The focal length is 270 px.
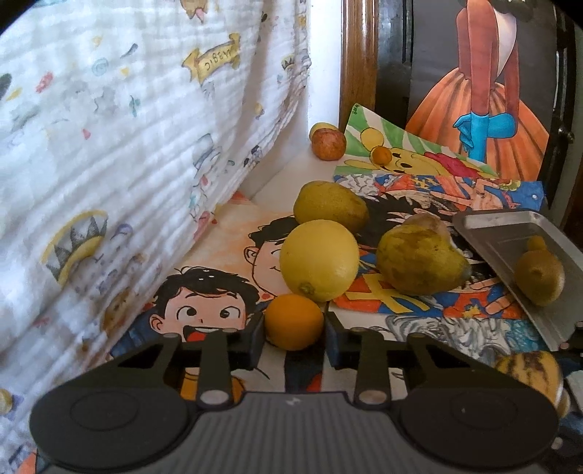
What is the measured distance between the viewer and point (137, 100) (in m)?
0.096

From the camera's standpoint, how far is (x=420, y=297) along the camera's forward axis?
0.197 metres

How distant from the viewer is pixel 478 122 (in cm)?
63.6

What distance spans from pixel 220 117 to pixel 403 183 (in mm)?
289

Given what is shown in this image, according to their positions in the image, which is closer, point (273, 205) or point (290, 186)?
point (273, 205)

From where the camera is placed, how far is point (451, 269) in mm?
169

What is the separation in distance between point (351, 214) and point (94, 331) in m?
0.210

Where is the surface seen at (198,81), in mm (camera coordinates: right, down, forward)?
(-58, -104, 133)

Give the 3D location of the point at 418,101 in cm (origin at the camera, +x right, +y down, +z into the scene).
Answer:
(37.0, -45.0, 64.6)

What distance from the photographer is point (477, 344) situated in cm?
15.3

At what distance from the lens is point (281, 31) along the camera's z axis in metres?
0.244

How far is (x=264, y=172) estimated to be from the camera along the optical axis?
359 millimetres

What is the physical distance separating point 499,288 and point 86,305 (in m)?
0.308

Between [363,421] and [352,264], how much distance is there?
0.135m

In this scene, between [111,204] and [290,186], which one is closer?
[111,204]

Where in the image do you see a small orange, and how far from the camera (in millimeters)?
[293, 322], 136 millimeters

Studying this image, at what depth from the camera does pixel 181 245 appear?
17.2cm

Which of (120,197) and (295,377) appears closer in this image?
(120,197)
